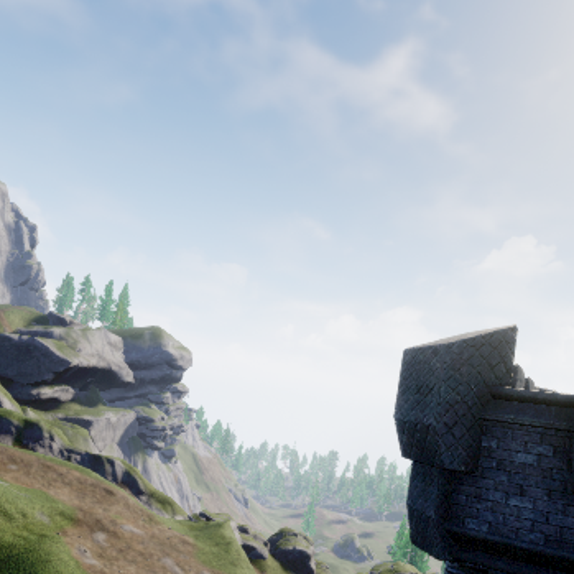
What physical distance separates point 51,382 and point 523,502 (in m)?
78.7

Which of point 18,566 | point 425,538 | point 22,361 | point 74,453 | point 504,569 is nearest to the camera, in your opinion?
point 504,569

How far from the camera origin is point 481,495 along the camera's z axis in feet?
23.0

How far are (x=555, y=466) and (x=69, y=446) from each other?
58375 millimetres

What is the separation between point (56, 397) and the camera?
7615 centimetres

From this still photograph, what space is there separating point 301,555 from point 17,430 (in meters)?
33.9

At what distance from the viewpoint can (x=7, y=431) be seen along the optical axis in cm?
5474

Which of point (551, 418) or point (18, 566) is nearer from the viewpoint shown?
point (551, 418)

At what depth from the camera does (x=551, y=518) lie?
646cm

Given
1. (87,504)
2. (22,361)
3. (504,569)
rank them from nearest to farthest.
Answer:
(504,569) < (87,504) < (22,361)

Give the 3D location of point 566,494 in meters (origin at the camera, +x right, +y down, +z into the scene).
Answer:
(3.79, 2.83, 6.46)

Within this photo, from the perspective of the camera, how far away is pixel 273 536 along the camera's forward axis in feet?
198

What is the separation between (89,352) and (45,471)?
3905 centimetres

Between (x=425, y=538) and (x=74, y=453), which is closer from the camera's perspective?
(x=425, y=538)

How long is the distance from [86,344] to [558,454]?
83.5m

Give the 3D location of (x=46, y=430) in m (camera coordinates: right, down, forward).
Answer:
(-24.98, 15.62, 56.44)

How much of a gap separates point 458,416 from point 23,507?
37.7m

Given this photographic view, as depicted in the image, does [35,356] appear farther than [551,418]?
Yes

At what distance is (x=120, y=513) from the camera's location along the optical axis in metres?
40.8

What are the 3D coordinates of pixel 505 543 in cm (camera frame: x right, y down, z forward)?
(304, 358, 661)

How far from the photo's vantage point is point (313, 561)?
60.2m

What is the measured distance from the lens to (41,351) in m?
75.1

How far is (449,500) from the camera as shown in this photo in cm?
719
